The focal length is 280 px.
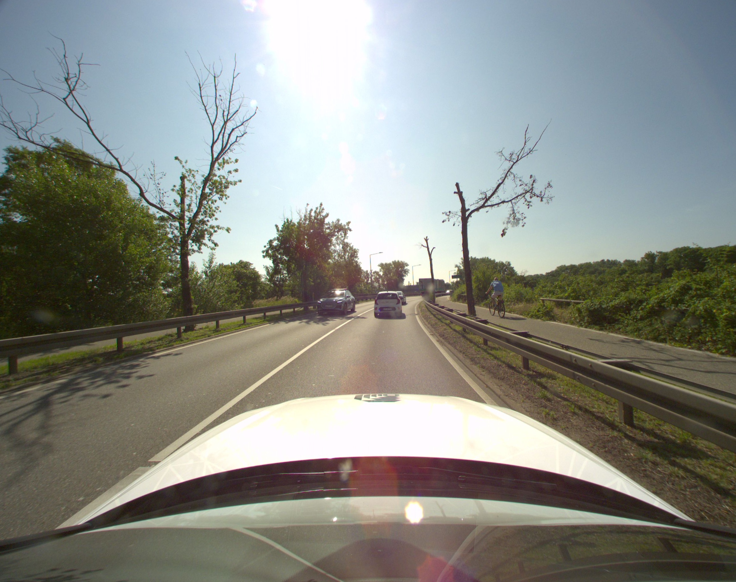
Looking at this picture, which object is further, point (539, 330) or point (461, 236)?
point (461, 236)

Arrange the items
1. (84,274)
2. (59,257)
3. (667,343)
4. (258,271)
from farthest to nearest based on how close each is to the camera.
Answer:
(258,271) > (84,274) > (59,257) > (667,343)

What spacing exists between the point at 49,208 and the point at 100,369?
32.0ft

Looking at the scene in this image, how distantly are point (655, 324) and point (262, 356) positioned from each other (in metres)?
8.98

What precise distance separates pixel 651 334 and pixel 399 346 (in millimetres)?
5751

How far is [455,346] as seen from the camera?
269 inches

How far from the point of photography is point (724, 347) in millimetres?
4946

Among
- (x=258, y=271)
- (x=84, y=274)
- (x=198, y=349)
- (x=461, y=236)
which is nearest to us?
(x=198, y=349)

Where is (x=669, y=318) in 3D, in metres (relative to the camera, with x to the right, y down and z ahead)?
(6.59, 0.64, 6.11)

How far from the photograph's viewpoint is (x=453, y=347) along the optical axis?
6956 mm

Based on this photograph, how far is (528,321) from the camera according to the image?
10260 millimetres

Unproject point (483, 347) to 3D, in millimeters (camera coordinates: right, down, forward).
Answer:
(2519, 1306, 6271)

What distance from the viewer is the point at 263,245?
20.7 m

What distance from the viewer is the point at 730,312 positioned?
502 cm

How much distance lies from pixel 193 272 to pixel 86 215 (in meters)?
7.44

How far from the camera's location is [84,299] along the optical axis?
1111 centimetres

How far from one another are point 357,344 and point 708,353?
7118mm

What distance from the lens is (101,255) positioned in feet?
36.8

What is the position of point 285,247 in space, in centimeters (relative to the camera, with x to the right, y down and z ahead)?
(-635, -298, 2005)

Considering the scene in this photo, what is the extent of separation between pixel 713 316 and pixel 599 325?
283cm

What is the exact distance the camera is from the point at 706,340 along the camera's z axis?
533 cm

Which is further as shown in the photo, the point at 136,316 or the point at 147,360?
the point at 136,316

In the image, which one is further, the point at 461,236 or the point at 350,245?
the point at 350,245
